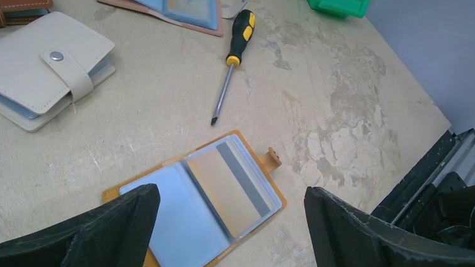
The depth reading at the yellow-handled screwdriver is 0.373 m.
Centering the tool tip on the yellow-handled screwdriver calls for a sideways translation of 0.007 m right.
